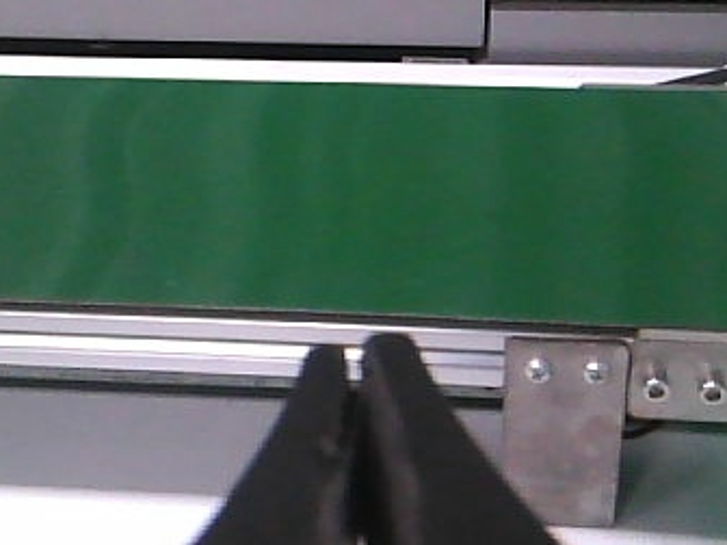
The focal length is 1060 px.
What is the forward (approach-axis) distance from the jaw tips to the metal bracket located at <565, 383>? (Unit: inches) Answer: 6.1
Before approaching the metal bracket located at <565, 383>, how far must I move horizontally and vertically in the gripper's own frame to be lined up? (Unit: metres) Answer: right: 0.056, then down: 0.099
